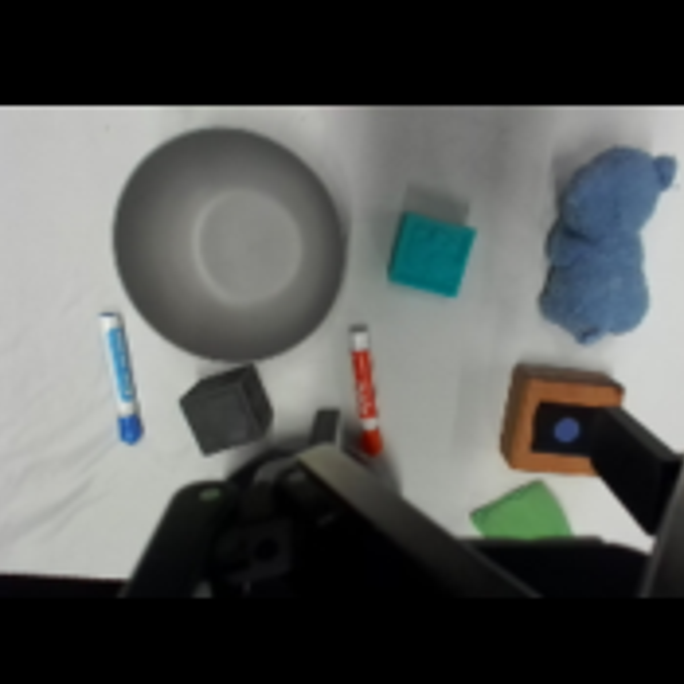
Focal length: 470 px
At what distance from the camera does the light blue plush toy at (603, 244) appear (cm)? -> It's 36.2 cm away.
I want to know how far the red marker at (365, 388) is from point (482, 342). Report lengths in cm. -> I get 11.6 cm.
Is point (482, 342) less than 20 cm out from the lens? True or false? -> False.
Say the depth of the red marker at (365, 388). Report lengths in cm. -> About 43.1 cm.
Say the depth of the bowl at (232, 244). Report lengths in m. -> Its depth is about 0.420 m.
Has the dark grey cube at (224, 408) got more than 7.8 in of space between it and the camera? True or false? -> True.
